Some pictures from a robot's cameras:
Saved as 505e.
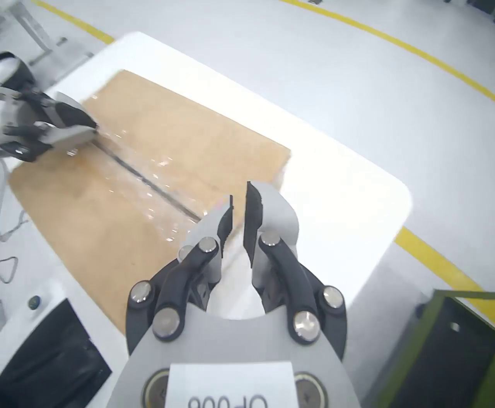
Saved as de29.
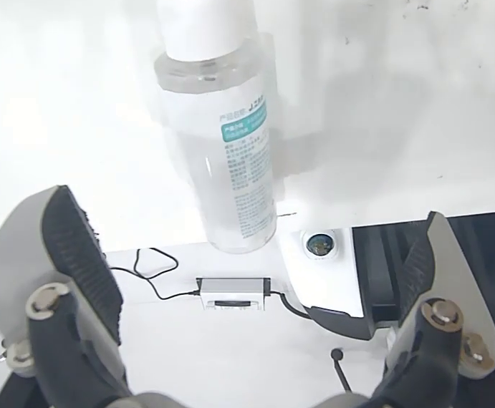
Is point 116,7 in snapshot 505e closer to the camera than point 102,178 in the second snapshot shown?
No
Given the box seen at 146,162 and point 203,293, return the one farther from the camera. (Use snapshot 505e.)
box seen at 146,162
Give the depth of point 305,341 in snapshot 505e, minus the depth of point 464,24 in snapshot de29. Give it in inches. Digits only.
-3.0
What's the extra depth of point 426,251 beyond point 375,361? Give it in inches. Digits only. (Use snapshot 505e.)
5.2
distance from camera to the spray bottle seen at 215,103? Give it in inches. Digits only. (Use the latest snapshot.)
4.6
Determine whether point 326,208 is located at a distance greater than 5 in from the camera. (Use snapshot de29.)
Yes
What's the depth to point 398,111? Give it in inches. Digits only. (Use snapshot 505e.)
45.1
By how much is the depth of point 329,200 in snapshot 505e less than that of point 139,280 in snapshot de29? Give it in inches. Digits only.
38.4
